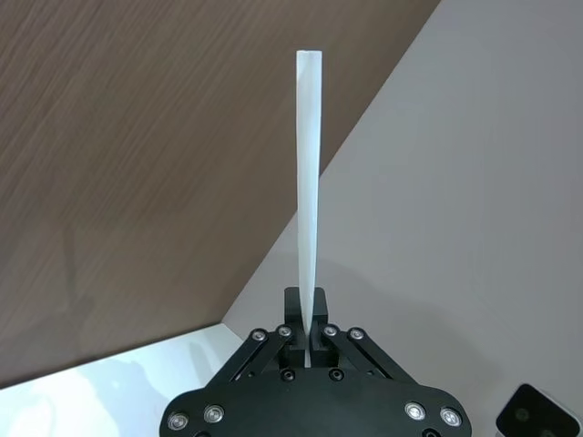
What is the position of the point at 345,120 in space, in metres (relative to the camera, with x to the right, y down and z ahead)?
(0.103, -0.186, 0.668)

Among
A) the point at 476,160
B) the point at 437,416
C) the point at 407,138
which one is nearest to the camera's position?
the point at 437,416

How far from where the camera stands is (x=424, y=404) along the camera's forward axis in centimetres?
10.6

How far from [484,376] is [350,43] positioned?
552mm

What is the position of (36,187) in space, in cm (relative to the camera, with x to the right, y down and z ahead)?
(-18.2, -2.4, 25.5)

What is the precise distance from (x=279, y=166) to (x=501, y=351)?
458 millimetres

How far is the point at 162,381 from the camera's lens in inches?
19.68

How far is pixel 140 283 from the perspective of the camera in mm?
440

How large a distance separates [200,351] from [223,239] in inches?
8.81

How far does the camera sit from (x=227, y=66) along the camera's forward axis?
33.6 centimetres

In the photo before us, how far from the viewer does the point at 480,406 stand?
22.21 inches

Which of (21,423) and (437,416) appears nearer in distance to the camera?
(437,416)

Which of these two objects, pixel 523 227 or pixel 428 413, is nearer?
pixel 428 413

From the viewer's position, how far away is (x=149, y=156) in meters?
0.325

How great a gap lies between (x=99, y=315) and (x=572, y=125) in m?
0.734

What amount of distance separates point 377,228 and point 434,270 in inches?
4.89

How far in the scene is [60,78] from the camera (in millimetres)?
224

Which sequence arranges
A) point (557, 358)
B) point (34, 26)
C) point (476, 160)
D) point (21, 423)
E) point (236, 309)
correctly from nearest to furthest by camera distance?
point (34, 26)
point (21, 423)
point (557, 358)
point (476, 160)
point (236, 309)

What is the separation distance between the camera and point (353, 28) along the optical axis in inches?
19.22

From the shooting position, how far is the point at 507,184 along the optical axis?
0.590 metres

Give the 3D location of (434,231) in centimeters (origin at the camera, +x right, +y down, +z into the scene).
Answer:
(25.2, 2.0, 62.8)

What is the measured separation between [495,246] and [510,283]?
0.207 feet
